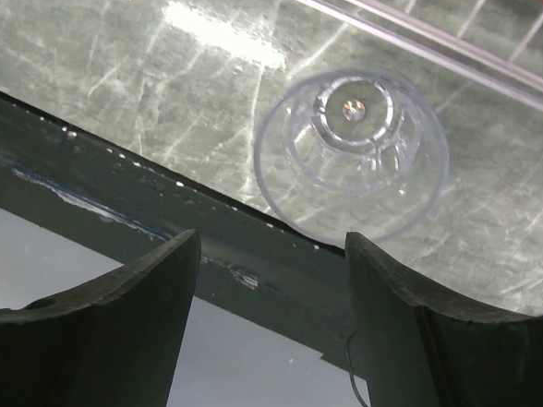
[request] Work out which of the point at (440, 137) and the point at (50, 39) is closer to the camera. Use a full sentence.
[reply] Comparing the point at (440, 137) and the point at (50, 39), the smaller distance from the camera belongs to the point at (440, 137).
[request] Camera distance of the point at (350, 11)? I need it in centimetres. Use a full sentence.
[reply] By my estimate, the point at (350, 11) is 20.3 centimeters from the camera.
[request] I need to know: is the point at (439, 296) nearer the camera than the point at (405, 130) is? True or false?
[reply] true
